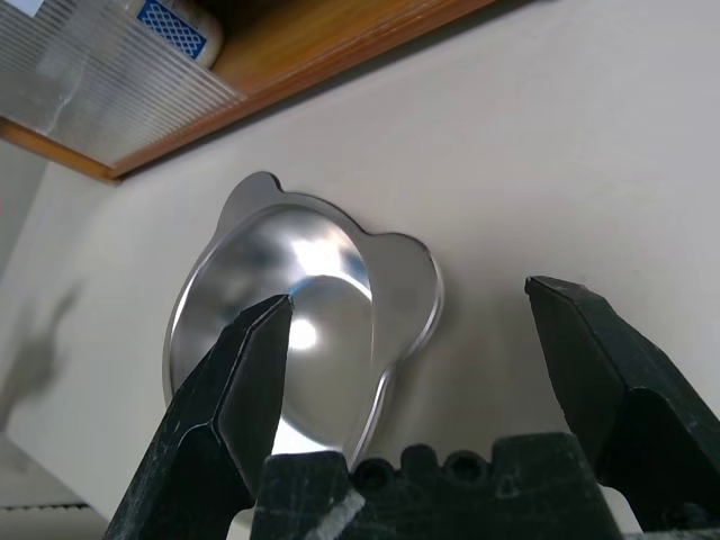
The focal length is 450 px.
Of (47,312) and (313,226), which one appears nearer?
(313,226)

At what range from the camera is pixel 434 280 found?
12.8cm

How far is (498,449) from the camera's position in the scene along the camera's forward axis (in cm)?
6.2

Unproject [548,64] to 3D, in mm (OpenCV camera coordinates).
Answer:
(70, -75, 161)

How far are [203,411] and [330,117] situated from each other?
193mm

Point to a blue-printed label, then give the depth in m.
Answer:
(173, 21), 0.294 m

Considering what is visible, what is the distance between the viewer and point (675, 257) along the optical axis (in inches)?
4.68

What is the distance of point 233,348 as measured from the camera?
3.20 inches

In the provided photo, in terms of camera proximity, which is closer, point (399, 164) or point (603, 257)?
point (603, 257)

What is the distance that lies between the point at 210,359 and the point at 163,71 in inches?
10.28

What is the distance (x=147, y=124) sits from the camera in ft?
1.094

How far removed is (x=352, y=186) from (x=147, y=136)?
0.234 meters

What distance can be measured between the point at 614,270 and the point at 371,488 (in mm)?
102

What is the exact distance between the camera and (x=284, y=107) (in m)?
0.268

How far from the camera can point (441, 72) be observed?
0.191 metres

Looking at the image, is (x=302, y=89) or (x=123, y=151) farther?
(x=123, y=151)

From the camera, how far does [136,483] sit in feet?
0.199

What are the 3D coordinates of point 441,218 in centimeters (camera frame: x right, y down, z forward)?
(3.2, -1.9, 16.7)
